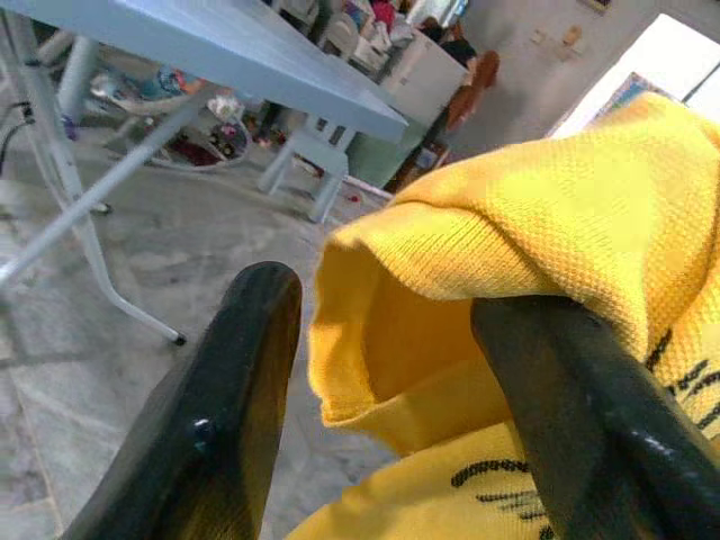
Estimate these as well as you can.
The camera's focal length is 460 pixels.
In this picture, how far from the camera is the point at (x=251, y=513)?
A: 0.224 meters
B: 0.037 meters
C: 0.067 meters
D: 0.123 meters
C
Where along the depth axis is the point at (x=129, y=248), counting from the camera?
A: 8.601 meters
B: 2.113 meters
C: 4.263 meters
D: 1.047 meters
D
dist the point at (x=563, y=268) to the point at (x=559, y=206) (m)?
0.010 meters
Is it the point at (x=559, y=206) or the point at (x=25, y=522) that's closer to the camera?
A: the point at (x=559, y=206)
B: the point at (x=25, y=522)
A
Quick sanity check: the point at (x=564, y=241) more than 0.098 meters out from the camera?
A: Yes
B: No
B
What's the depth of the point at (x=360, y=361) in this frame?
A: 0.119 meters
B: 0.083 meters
A
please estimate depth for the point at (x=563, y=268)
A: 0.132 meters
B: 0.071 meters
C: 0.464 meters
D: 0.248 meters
B
